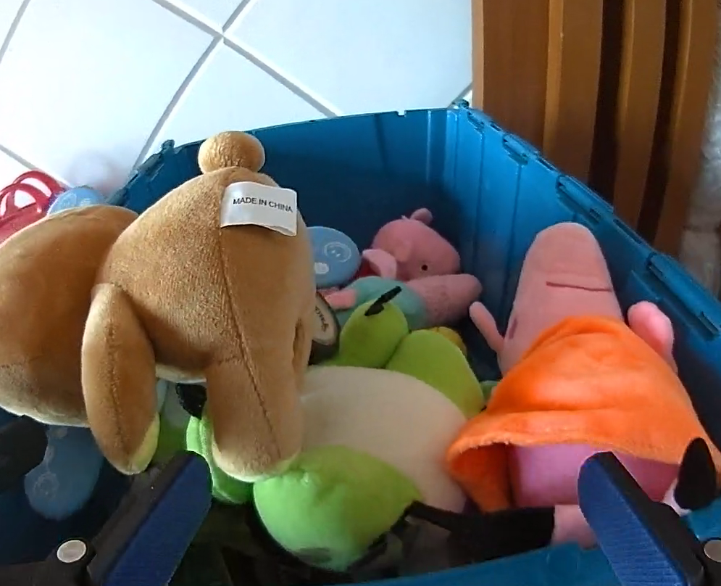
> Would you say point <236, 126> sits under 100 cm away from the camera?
Yes
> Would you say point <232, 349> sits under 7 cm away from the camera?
No
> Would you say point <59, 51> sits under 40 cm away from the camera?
No
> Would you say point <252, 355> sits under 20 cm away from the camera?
Yes
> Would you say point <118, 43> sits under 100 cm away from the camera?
Yes
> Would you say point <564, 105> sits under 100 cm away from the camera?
Yes
